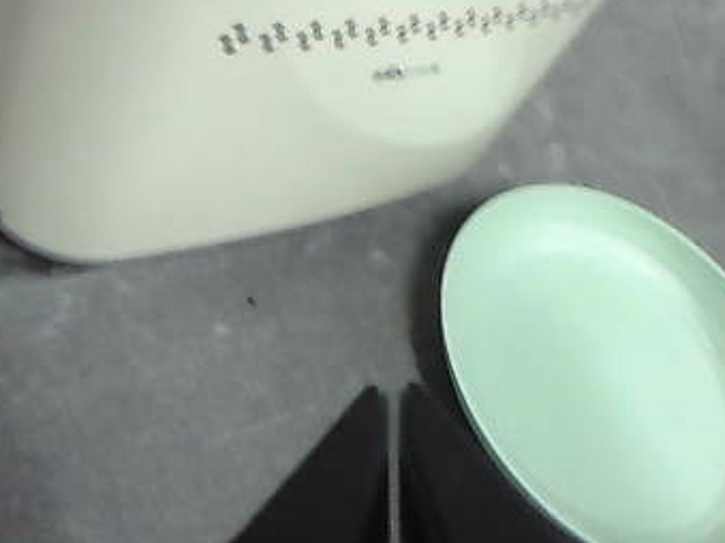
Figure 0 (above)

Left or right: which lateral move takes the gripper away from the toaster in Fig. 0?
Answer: Right
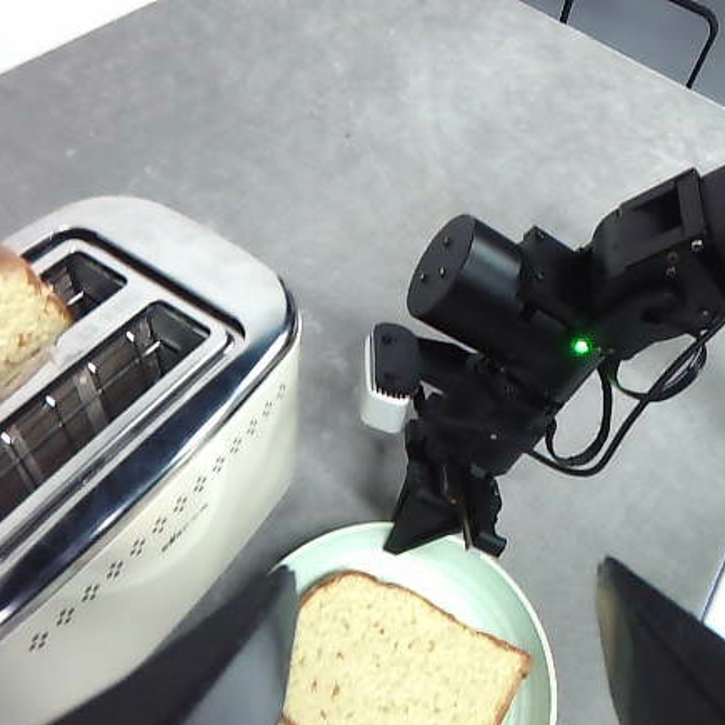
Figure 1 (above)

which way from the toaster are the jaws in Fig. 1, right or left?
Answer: Right
